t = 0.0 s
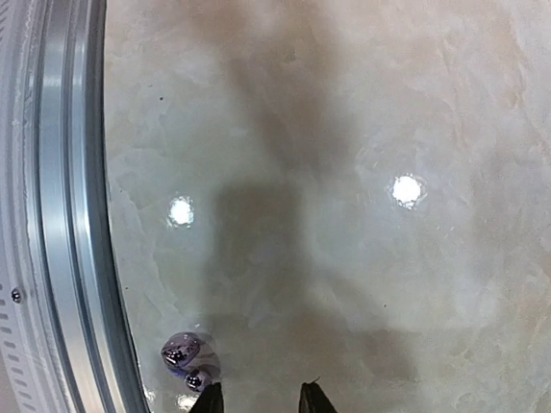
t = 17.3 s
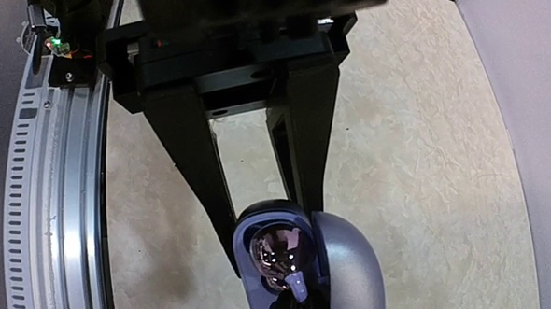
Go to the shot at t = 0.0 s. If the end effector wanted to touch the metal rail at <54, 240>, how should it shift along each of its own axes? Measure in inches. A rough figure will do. The metal rail at <54, 240> is 5 in to the left, 0 in up and 4 in forward.
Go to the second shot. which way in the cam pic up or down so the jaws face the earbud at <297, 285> Head up to aim at the earbud at <297, 285>.
